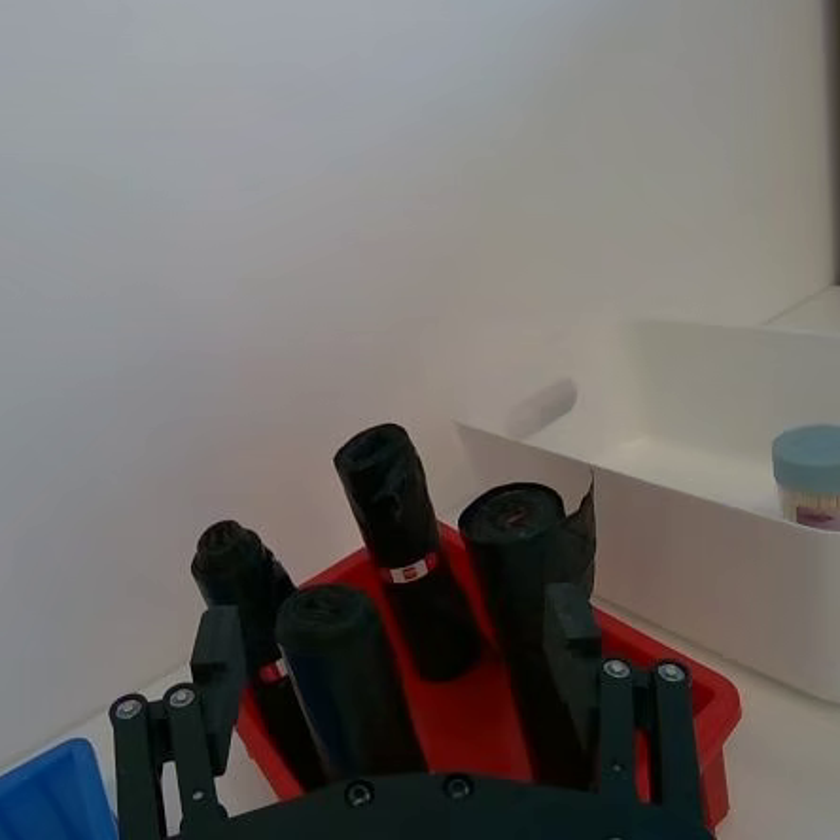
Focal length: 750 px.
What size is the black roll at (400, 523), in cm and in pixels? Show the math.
Actual span ~ 15.8 cm
Edges: (365, 432), (458, 674)
Apparent span = sqrt((458 - 365)**2 + (674 - 432)**2) = 259 px
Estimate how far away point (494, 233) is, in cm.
60.8
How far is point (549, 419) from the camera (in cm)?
59.9
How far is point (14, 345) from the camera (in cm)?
45.1
